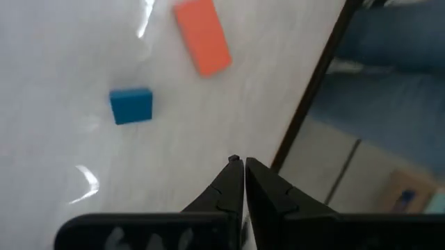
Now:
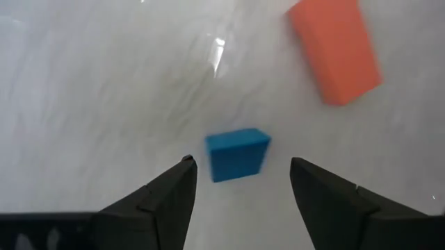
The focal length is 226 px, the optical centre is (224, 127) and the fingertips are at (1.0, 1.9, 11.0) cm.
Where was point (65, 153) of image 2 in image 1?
out of view
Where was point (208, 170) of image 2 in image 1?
[112, 115]
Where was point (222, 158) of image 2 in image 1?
[121, 106]
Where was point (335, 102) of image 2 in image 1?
[202, 72]
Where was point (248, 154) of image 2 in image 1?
[140, 104]
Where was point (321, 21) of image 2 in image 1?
[192, 17]
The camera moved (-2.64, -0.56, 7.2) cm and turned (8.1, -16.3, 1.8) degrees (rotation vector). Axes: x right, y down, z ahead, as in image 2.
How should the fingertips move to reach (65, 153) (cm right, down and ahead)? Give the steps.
Match in image 1: out of view, so can't triangulate
Depth by eye ≈ 11.9 cm
Right of the camera = (x - centre x) * depth / focal length = (65 - 224) * 11.9 / 226 = -8.4 cm
Down from the camera = (y - centre y) * depth / focal length = (153 - 127) * 11.9 / 226 = 1.4 cm
Offset = (right, down, depth) - fingertips = (-8.4, 1.4, 11.9) - (1.0, 1.9, 11.0) = (-9.4, -0.5, 0.9) cm
Between the fingers? no
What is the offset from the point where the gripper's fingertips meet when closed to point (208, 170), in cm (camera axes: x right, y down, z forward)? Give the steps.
Match in image 1: (112, 115)
Lens distortion: small, but there's too little parallax to triangulate reliably
Depth by eye ≈ 13.6 cm
Right of the camera = (x - centre x) * depth / focal length = (208 - 224) * 13.6 / 226 = -1.0 cm
Down from the camera = (y - centre y) * depth / focal length = (170 - 127) * 13.6 / 226 = 2.6 cm
Offset = (right, down, depth) - fingertips = (-1.0, 2.6, 13.6) - (1.0, 1.9, 11.0) = (-2.0, 0.7, 2.6) cm
Between the fingers? no
